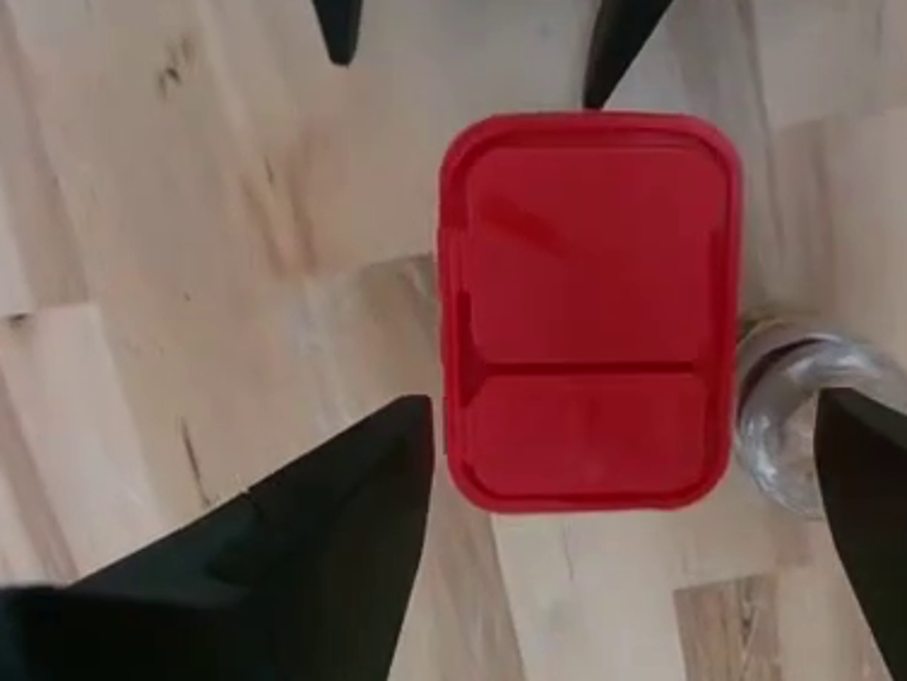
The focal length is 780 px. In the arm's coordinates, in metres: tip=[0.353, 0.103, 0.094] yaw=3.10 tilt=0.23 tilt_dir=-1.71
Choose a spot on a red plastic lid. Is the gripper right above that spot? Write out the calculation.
Red plastic lid: pixel (588, 309)
Going straight down, the gripper lands at: (618, 394)
Gap right in the picture: about -0.006 m
Gap up in the picture: about 0.014 m
Picture right, in the arm's axes = (cos(yaw), sin(yaw)) = (cos(3.10), sin(3.10)) = (-0.999, 0.042)
Picture up, in the arm's axes = (-sin(yaw), cos(yaw)) = (-0.042, -0.999)
Move = gap right * picture right + gap up * picture up = -0.006 * (-0.999, 0.042) + 0.014 * (-0.042, -0.999) = (0.005, -0.014) m
Goal = tip + move = (0.353, 0.103) + (0.005, -0.014) = (0.358, 0.089) m
Length of the move = sqrt(0.005^2 + (-0.014)^2) = 0.015 m
Lined up (within 0.02 m)? 0.015 < 0.02, so yes
